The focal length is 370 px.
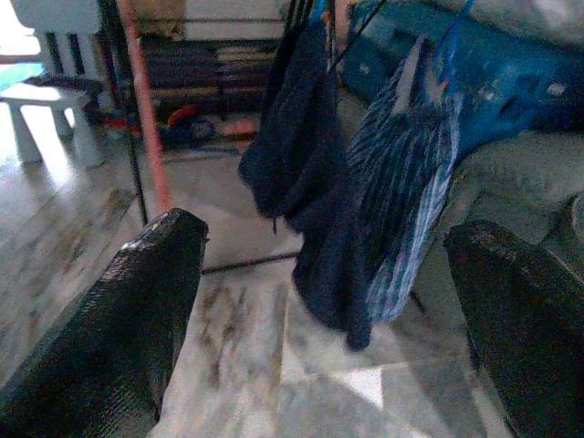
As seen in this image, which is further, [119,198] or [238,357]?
[119,198]

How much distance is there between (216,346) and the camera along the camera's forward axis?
2.863 ft

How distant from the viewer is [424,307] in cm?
93.2

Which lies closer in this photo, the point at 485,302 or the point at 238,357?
the point at 485,302

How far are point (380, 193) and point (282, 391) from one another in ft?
1.78

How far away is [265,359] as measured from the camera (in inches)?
33.80

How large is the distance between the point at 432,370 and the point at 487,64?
67.3 centimetres

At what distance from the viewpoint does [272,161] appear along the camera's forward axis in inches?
17.96

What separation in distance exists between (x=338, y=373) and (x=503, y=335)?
844mm

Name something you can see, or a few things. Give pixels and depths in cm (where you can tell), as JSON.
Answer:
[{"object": "striped blue shirt", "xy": [406, 202], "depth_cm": 45.5}, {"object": "dark navy garment", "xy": [297, 155]}]

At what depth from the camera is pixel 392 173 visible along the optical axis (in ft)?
1.52

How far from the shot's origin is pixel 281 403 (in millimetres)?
784

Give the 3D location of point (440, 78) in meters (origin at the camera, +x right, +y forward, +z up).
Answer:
(0.212, 0.530, 0.197)

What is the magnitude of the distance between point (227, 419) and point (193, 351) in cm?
17.5

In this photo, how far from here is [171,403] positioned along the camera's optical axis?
0.76 metres

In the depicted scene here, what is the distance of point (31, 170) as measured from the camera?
1339 millimetres

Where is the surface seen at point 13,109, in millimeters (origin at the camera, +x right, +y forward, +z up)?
(-970, 1272, 366)

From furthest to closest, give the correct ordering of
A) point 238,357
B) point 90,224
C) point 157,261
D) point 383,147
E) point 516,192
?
point 90,224 > point 238,357 > point 516,192 > point 383,147 > point 157,261
